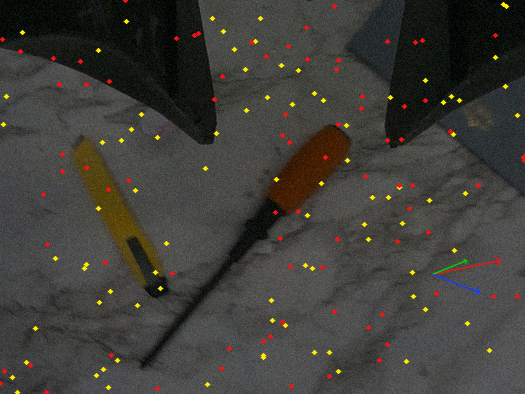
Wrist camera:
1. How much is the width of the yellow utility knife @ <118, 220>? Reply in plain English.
Maybe 0.7 inches.
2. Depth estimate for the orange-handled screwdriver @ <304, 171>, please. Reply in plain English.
10.5 inches, roughly.
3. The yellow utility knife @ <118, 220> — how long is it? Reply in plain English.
Around 4.1 inches, longest side.
